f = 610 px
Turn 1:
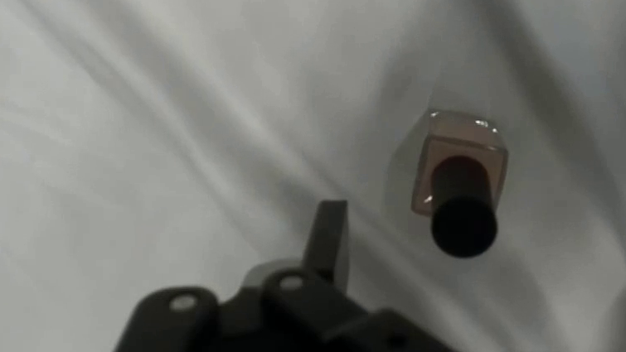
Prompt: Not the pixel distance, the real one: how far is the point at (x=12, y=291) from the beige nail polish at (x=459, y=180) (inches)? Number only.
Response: 8.1

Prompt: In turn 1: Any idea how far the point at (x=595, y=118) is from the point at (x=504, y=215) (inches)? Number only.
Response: 2.0

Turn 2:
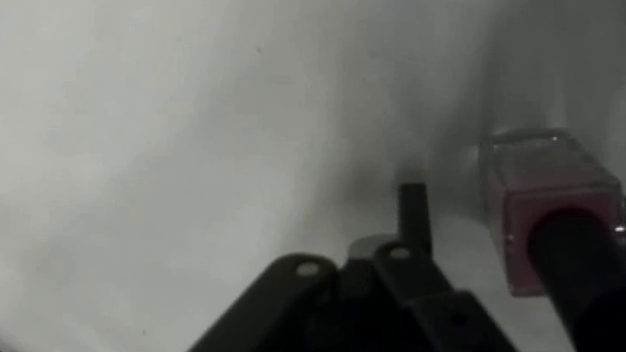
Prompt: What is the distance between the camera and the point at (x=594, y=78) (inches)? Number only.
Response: 6.2

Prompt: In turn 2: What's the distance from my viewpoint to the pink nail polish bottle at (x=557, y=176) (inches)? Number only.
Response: 5.4

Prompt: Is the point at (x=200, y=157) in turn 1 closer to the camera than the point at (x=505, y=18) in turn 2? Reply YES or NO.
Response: NO

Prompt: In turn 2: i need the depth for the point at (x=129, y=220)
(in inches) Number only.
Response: 7.5

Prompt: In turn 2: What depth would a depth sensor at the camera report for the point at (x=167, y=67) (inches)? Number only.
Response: 6.9

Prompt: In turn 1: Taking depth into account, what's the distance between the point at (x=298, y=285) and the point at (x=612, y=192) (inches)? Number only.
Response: 5.9

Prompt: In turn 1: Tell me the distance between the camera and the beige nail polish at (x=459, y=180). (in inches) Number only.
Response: 6.3

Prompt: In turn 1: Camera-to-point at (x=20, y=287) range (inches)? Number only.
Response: 10.9

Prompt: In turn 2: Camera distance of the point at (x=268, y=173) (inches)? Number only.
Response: 7.1

